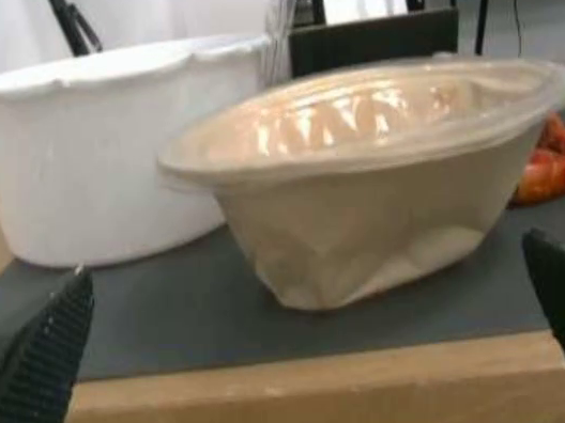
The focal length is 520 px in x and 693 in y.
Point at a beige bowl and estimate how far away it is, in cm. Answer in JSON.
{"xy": [359, 161], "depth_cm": 18.4}
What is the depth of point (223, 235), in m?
0.345
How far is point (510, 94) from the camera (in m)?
0.279
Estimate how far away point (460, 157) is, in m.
0.212
